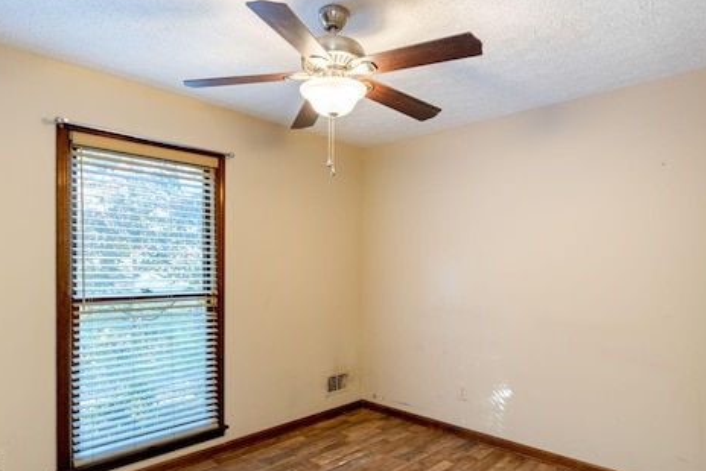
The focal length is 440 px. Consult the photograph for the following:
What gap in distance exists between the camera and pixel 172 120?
9.74 ft

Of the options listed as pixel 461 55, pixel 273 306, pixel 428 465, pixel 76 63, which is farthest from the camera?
pixel 273 306

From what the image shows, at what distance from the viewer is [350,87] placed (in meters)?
1.92

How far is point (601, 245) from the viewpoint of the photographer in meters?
2.98

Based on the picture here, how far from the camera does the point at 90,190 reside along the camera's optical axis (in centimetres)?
258

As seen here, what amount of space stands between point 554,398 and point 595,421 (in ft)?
0.90

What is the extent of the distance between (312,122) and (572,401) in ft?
8.29

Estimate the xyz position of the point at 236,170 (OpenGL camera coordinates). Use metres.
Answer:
(-0.88, 0.48, -3.32)

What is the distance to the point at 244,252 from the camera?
132 inches

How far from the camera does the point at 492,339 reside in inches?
136

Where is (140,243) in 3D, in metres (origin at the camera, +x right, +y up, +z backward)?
(-1.35, -0.06, -2.77)

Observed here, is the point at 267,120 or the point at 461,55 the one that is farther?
the point at 267,120

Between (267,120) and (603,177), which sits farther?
(267,120)

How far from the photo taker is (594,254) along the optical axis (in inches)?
118

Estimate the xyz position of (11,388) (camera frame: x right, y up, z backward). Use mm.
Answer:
(-1823, -815, -2235)

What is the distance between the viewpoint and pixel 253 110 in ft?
10.9

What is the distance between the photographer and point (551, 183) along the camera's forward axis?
323cm

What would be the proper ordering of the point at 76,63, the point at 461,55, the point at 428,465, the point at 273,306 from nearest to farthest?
the point at 461,55, the point at 76,63, the point at 428,465, the point at 273,306

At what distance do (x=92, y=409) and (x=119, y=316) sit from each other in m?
0.56

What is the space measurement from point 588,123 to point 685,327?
4.62 ft

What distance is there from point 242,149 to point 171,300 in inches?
48.7

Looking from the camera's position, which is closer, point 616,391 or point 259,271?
point 616,391

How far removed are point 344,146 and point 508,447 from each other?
2900mm
